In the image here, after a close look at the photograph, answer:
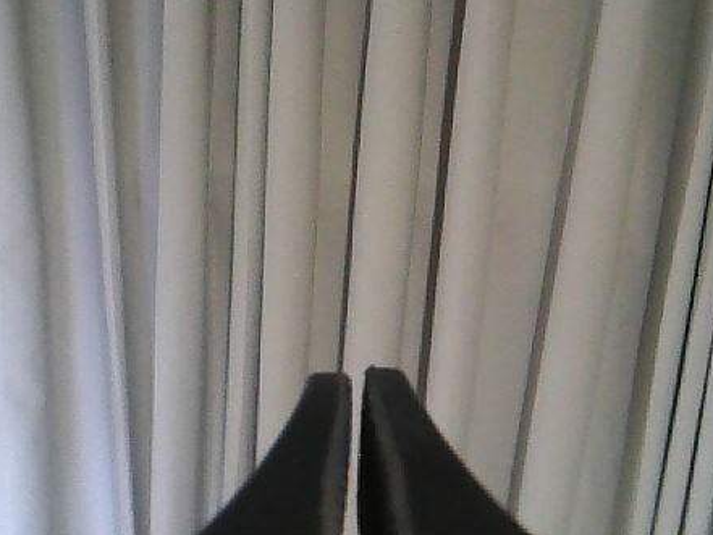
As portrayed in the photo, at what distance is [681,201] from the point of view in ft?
3.075

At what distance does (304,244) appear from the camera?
966 millimetres

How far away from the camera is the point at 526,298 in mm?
1020

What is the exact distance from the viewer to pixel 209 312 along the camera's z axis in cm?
102.9

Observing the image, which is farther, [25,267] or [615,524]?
[615,524]

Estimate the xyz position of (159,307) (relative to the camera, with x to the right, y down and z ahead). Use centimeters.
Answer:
(-24.1, 4.9, 98.9)

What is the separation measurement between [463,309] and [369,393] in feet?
2.896

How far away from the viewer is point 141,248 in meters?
0.995

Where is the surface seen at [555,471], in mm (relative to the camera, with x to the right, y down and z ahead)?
(254, 259, 1041)

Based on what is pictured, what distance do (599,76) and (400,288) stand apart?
34.0 centimetres

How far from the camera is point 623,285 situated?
0.999 meters

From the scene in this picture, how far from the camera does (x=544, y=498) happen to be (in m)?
1.053

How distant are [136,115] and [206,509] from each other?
541 mm

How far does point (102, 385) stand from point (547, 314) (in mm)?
565

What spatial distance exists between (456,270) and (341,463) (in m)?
0.884

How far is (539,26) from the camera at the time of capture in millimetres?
904

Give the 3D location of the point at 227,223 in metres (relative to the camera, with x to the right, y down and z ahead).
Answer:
(-0.161, -0.055, 1.000)

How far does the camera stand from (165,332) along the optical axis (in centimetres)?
100.1

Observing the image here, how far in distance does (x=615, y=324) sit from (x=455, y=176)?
283 mm
